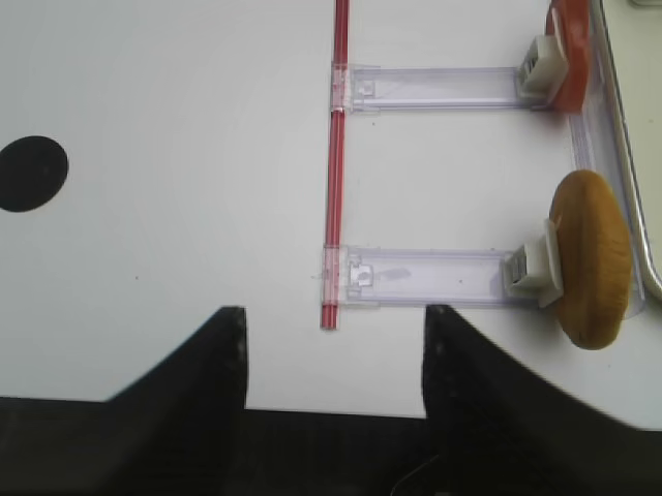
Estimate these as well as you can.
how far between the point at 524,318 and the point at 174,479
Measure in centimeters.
27.6
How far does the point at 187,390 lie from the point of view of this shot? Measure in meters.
0.080
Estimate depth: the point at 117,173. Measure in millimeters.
363
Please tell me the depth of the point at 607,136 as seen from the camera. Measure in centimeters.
34.3
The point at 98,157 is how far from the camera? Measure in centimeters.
36.9
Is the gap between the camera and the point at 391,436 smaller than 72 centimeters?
yes
